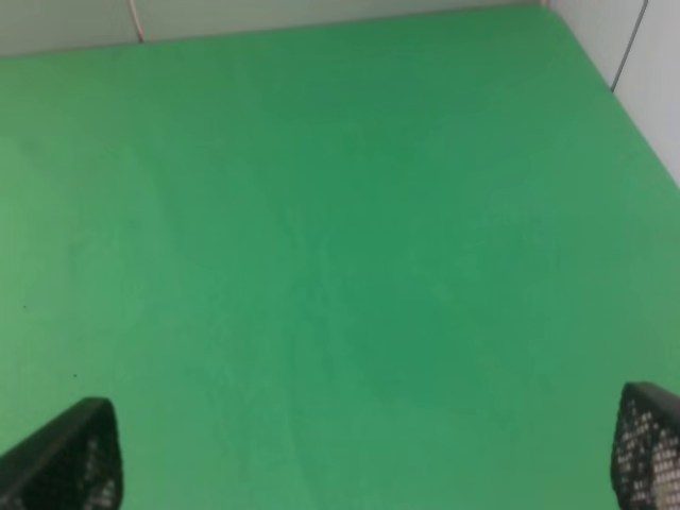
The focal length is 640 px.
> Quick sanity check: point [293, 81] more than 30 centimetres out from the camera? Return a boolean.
True
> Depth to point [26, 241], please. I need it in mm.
~468 millimetres.
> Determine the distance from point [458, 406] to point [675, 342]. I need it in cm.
~14.6 centimetres.
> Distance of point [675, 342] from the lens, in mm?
~403 millimetres.
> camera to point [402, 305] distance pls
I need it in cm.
~42.6 centimetres.
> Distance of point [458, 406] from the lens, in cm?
~37.7 centimetres.
